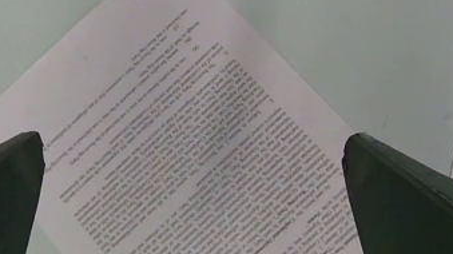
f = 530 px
the paper seen at (194, 202) approach depth from the gripper tips	8.2 cm
